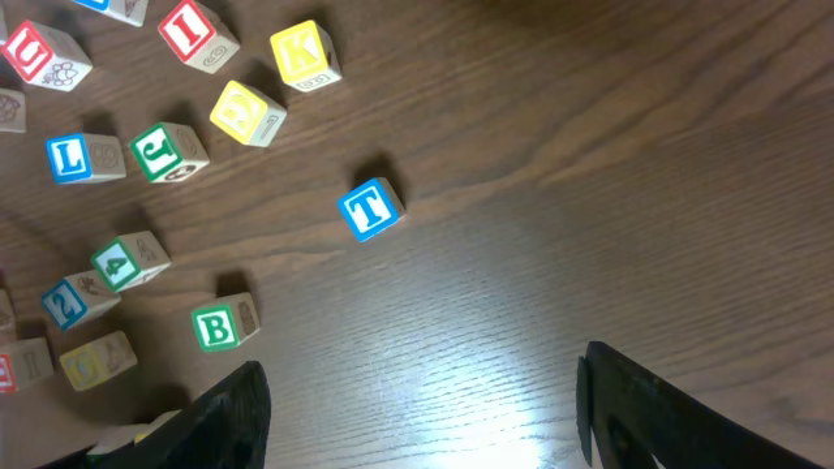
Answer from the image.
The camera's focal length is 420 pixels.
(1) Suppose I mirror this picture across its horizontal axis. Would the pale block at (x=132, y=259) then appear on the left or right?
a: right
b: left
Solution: b: left
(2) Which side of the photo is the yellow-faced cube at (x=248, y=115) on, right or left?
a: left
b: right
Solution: a: left
